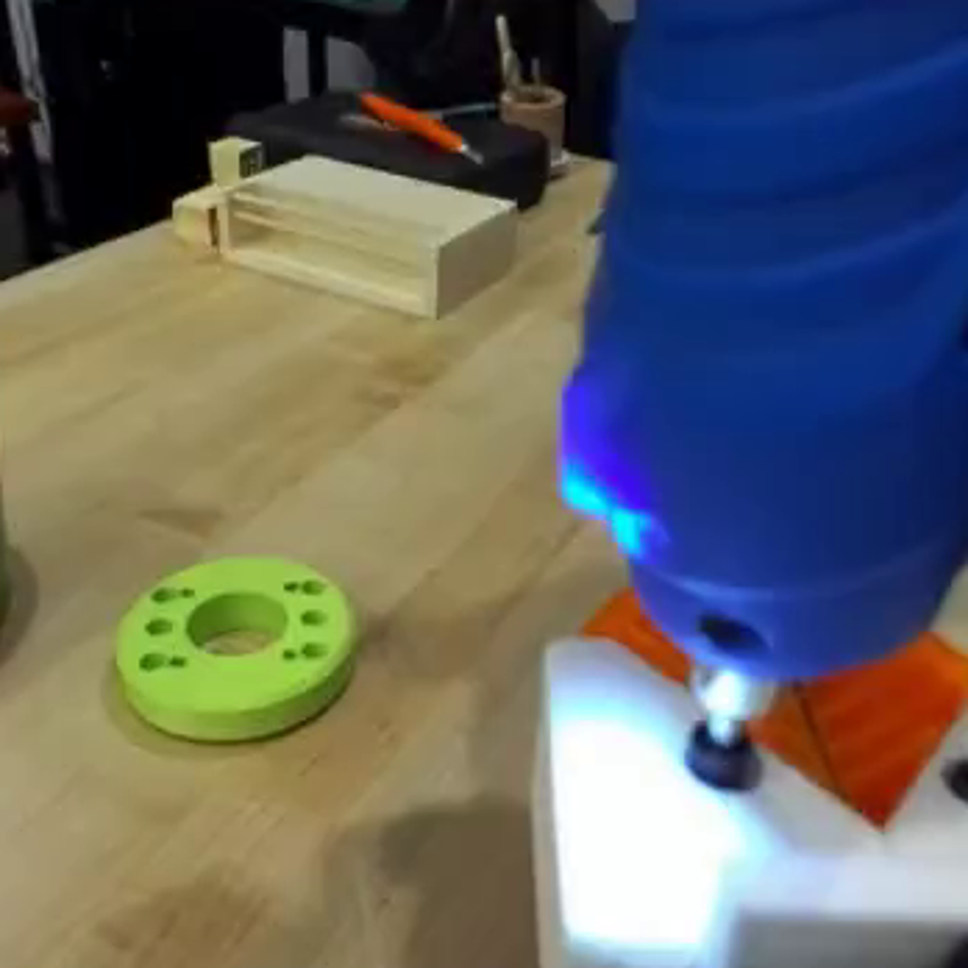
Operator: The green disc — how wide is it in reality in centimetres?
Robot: 8.5
